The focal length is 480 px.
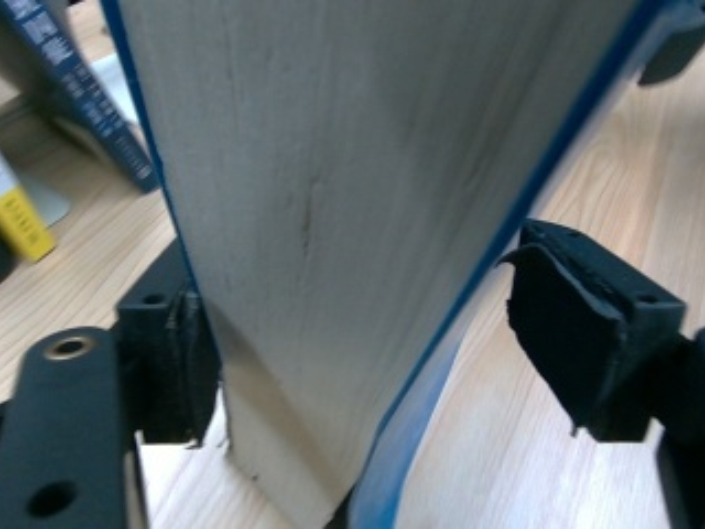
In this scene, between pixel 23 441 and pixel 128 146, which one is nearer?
pixel 23 441

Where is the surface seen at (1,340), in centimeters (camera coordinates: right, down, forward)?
(-15.0, 3.3, 20.0)

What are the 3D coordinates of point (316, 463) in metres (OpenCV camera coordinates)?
(-0.009, 0.051, 0.121)

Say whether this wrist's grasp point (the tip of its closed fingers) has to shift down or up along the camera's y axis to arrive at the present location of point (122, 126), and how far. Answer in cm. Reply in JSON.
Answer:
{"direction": "up", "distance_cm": 7.0}

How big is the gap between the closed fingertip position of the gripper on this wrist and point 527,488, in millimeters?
105

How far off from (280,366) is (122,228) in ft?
0.646

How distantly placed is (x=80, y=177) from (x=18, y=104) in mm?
109

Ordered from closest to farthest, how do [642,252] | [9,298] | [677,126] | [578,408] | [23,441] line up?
[23,441], [578,408], [9,298], [642,252], [677,126]

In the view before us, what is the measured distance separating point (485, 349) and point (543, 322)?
0.374 feet

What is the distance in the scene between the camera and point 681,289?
0.737 ft

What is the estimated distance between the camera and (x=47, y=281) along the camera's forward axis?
22.3 cm

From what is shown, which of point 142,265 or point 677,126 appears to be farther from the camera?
point 677,126

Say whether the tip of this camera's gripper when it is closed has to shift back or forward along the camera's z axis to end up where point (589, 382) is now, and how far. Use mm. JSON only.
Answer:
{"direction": "back", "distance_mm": 32}

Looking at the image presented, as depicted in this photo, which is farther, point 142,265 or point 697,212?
point 697,212

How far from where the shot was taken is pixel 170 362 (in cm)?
7.7

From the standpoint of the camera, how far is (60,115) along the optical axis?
0.828ft

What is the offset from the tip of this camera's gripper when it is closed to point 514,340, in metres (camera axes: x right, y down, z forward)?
(0.061, 0.030, 0.092)

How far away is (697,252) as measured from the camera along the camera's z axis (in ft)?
0.790

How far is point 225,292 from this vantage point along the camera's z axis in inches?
3.11

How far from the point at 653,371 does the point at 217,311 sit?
73mm

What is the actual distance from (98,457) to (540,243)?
0.263ft

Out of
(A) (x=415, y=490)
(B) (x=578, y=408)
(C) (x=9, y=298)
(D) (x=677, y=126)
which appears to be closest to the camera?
(B) (x=578, y=408)

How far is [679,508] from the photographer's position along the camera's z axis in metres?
0.066

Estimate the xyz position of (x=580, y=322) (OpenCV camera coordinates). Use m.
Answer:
(0.038, 0.010, 0.081)

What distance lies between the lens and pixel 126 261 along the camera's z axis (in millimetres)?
232

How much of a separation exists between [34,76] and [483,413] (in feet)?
0.822

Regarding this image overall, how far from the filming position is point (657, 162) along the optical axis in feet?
0.954
